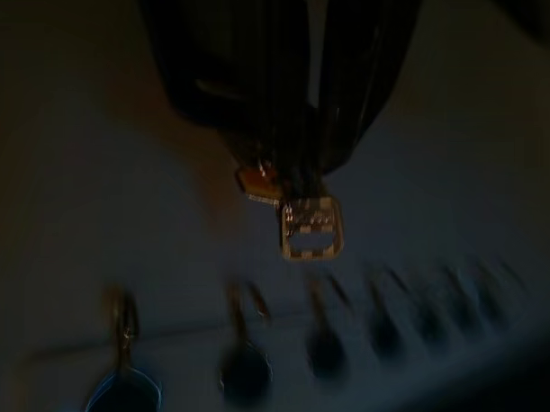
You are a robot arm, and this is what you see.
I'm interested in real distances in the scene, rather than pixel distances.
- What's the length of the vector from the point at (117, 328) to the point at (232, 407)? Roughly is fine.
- 6 cm
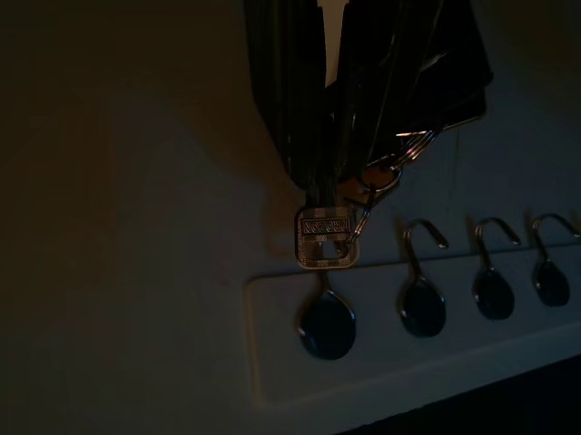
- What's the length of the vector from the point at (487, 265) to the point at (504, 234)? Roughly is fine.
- 2 cm
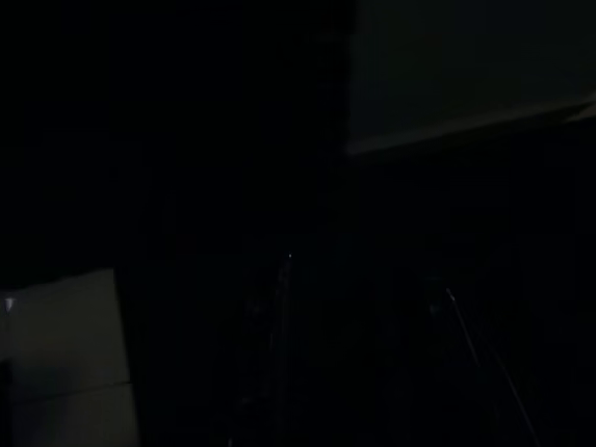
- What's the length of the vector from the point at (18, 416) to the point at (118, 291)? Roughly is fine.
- 29 cm
